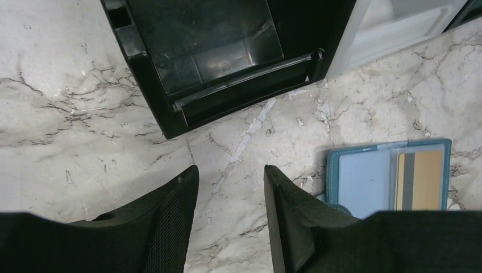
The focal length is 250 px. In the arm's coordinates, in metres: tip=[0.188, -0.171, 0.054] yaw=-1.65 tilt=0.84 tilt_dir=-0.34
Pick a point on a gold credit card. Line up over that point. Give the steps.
Gold credit card: at (420, 164)
Spot straight below the gripper: (216, 159)
Offset right in the picture: about 0.201 m
Offset up in the picture: about -0.012 m
Picture right, in the arm's axes = (cos(yaw), sin(yaw)) = (cos(-1.65), sin(-1.65)) = (-0.079, -0.997)
Picture up, in the arm's axes = (-sin(yaw), cos(yaw)) = (0.997, -0.079)
Move = offset right * picture right + offset up * picture up = 0.201 * (-0.079, -0.997) + (-0.012) * (0.997, -0.079) = (-0.028, -0.199) m
New position = tip + move = (0.188, -0.171) + (-0.028, -0.199) = (0.160, -0.370) m
Length of the move = sqrt((-0.028)^2 + (-0.199)^2) = 0.201 m
Lined up to begin with (within 0.02 m)? 0.201 >= 0.02, so no
